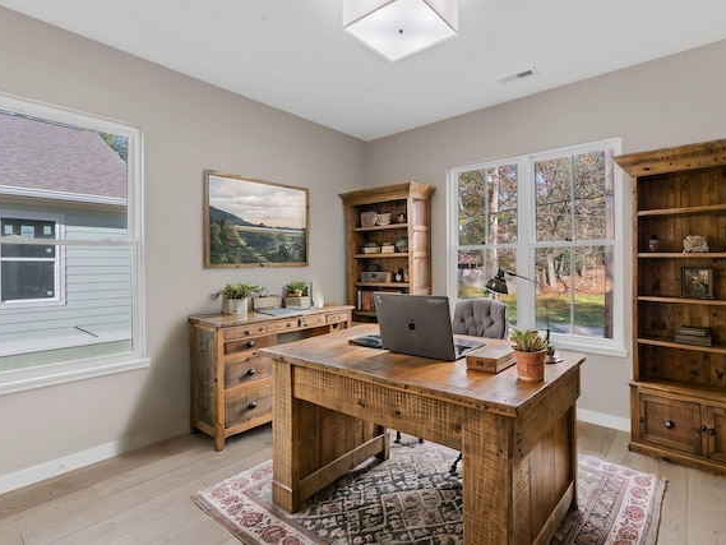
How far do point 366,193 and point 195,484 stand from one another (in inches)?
118

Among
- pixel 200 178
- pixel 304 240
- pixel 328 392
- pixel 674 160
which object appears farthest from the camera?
pixel 304 240

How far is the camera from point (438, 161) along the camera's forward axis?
4.17 metres

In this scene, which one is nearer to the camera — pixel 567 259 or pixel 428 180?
pixel 567 259

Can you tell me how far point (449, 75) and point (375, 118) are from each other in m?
1.08

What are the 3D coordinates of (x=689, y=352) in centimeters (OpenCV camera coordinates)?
(231, 57, 277)

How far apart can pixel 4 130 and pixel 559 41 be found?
11.6 feet

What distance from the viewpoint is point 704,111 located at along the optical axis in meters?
2.72

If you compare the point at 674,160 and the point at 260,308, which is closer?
the point at 674,160

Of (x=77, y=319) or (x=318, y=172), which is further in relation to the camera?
(x=318, y=172)

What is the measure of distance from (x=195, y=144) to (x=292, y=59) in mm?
1036

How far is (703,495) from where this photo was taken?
2169 mm

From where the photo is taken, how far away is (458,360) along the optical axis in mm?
1912

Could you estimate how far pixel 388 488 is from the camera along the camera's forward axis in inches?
90.6

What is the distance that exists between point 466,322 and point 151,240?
2370 millimetres

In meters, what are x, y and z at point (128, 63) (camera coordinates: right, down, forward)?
(-1.65, -1.48, 2.88)

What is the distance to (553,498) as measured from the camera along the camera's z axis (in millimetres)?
1831

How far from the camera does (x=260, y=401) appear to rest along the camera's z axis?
123 inches

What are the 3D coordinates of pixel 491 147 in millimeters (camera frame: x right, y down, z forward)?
(1221, -1182, 3760)

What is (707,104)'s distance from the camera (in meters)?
2.71

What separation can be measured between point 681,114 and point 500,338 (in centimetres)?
209

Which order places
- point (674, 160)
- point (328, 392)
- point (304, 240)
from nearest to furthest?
point (328, 392) → point (674, 160) → point (304, 240)

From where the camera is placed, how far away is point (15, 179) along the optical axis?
251 cm
